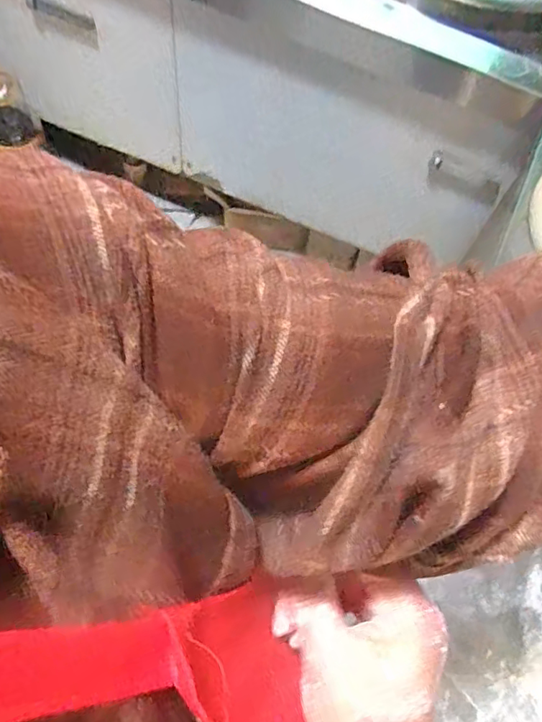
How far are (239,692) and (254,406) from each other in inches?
4.10

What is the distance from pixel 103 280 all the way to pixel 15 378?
33 mm

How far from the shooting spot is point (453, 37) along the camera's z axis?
120.7cm

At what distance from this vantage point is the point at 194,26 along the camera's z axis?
133.9cm

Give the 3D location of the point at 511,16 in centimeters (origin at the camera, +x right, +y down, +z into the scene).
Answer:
(48.8, -67.7, 121.4)

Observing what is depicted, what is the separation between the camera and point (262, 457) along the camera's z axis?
16.1cm

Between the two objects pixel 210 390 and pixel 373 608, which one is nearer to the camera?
pixel 210 390

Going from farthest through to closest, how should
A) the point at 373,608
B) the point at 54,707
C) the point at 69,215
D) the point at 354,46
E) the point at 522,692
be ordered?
the point at 354,46
the point at 522,692
the point at 373,608
the point at 69,215
the point at 54,707

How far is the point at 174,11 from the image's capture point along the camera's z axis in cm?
132.2

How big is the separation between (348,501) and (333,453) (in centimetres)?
1.6

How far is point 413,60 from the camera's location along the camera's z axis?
120.4 cm

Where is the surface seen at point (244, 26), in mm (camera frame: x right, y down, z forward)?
(-56, -695, 1293)

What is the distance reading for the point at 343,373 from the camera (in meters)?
0.151

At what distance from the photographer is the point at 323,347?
0.151 metres

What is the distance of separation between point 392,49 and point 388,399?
1244mm

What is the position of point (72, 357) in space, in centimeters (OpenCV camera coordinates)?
(-4.5, 0.1, 12.3)

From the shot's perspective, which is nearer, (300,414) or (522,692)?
(300,414)

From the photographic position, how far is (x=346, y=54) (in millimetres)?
1248

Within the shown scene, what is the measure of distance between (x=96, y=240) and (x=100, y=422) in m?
0.044

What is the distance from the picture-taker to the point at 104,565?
0.446 ft

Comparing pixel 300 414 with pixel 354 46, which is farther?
pixel 354 46

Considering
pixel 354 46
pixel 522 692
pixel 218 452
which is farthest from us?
pixel 354 46

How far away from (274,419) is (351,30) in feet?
4.129
